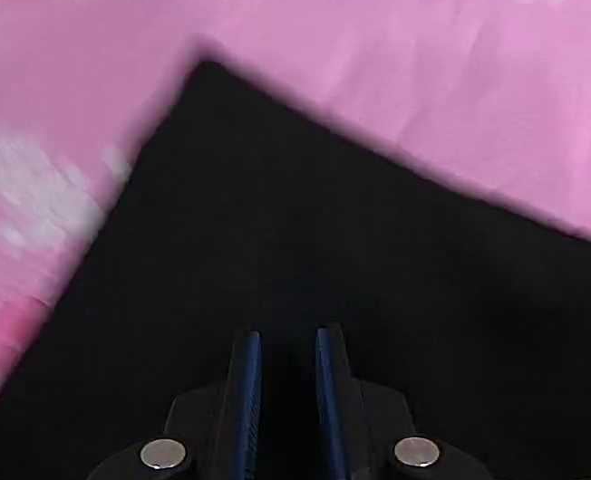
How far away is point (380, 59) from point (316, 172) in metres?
0.08

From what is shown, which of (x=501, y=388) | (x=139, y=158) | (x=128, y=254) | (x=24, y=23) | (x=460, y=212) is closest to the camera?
(x=501, y=388)

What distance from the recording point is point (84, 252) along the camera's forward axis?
0.746 ft

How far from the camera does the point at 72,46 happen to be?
1.134 feet

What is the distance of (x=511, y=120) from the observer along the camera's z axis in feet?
0.70

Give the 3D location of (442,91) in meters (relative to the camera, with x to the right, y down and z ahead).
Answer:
(0.064, -0.064, 0.231)

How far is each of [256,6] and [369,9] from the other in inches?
2.79

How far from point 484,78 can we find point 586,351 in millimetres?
135

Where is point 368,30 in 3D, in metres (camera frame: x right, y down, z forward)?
(0.037, -0.106, 0.268)

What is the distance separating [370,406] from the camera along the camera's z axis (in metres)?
0.09

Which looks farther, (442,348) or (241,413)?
(442,348)

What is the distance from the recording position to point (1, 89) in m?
0.34

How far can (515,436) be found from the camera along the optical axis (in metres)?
0.14

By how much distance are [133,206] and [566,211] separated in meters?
0.17

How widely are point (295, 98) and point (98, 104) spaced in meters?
0.12

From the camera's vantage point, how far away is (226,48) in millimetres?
292

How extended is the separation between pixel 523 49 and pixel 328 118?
3.87 inches

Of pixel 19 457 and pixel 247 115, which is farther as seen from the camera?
pixel 247 115

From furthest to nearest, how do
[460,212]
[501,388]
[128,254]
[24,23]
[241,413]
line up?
[24,23] → [128,254] → [460,212] → [501,388] → [241,413]

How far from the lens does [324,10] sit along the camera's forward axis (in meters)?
0.29

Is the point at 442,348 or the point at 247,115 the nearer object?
the point at 442,348

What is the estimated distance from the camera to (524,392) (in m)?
0.14

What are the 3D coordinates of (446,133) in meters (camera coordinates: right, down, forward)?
(0.061, -0.043, 0.218)
